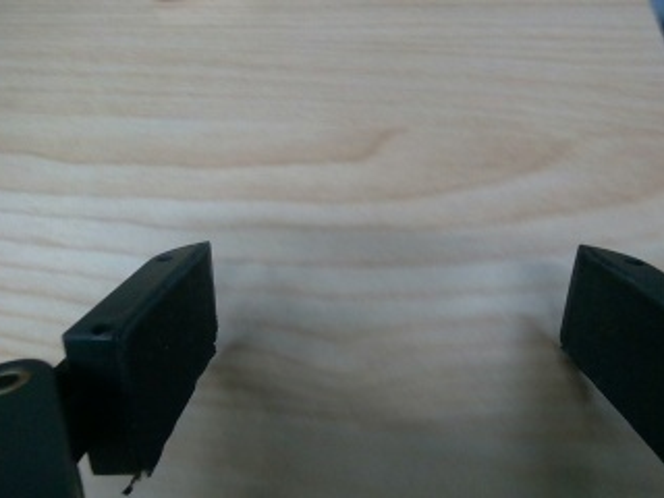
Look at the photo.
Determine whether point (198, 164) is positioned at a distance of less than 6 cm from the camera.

No

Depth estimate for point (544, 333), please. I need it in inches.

4.2

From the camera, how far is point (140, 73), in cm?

15.5

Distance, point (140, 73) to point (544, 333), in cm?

15.0

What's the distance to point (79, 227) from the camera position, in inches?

4.9

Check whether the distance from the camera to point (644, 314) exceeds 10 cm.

No

